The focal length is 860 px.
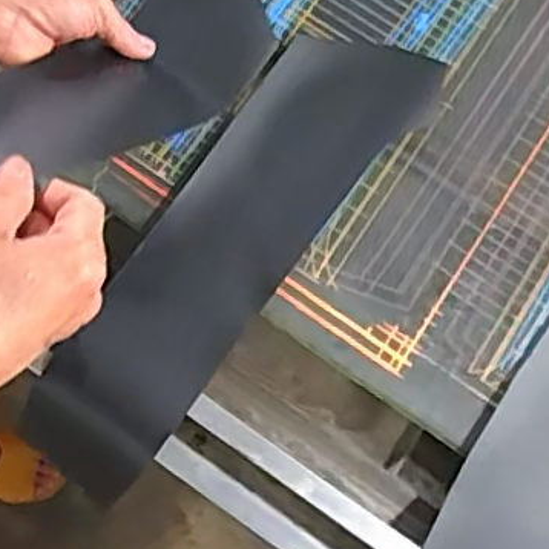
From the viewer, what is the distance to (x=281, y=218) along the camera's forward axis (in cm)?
61.0

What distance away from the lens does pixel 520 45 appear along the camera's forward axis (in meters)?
0.663

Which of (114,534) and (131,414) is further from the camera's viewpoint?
(114,534)

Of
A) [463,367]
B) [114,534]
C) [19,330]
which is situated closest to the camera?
[19,330]

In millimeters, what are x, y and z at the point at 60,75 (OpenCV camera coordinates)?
(-132, -123, 519)

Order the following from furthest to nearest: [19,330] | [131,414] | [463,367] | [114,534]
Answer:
1. [114,534]
2. [463,367]
3. [131,414]
4. [19,330]

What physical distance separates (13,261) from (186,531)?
39.18 inches

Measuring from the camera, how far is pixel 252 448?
0.548m

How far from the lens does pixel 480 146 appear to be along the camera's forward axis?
0.644 metres

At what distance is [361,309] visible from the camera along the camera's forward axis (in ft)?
1.978

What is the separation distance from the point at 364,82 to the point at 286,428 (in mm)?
258

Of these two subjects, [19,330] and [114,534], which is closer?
[19,330]

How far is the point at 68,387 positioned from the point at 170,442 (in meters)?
0.075

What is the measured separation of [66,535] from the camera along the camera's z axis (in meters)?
1.244

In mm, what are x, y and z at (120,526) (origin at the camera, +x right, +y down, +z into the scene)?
(-225, 368, 1261)

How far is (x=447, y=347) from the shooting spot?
2.000ft

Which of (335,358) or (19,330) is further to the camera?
(335,358)

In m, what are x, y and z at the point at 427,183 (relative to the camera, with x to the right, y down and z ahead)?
(0.110, -0.067, 0.641)

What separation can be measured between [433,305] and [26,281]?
335mm

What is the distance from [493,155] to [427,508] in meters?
0.254

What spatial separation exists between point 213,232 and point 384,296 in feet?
0.412

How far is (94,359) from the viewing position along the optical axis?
55.6cm

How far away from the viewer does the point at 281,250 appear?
607 mm
